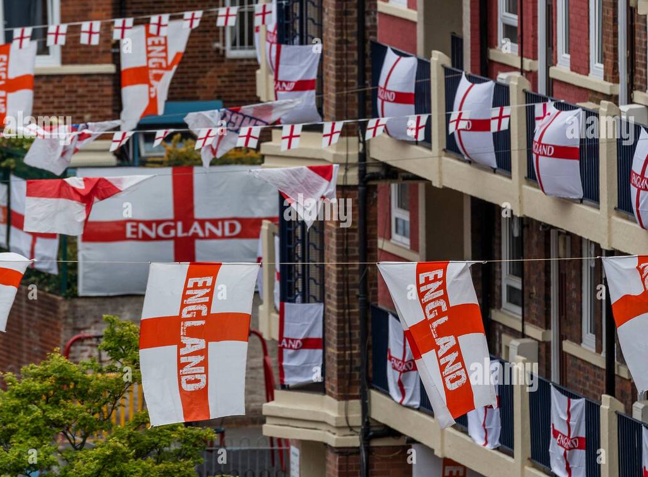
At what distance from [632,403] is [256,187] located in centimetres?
1407

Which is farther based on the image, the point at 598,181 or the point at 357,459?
the point at 357,459

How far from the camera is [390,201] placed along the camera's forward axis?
31.5m

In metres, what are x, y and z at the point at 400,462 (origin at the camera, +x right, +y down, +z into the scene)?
(1.02, 3.00, 28.83)

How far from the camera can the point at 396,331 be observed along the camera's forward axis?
27.4 m

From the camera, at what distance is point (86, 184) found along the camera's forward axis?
24.1m

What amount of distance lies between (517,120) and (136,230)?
13648 mm

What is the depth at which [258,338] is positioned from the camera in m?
36.7

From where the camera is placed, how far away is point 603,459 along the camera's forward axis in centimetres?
2224

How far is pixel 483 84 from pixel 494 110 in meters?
0.50

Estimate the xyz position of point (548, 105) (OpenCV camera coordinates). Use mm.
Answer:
(2425, -1439, 23243)

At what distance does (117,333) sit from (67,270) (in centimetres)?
1105

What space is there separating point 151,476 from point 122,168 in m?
14.5

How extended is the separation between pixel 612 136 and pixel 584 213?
122 cm

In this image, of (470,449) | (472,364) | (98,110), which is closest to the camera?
(472,364)

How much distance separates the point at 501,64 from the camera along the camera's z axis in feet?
89.8

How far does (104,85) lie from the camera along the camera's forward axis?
136 ft

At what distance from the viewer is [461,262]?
67.2 ft

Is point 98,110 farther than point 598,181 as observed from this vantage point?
Yes

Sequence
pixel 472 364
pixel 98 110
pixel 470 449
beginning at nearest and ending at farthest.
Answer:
pixel 472 364
pixel 470 449
pixel 98 110

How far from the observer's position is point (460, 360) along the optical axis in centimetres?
2108

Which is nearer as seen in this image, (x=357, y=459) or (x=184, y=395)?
(x=184, y=395)

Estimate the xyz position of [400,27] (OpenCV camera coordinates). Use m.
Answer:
(1.07, -2.93, 29.88)
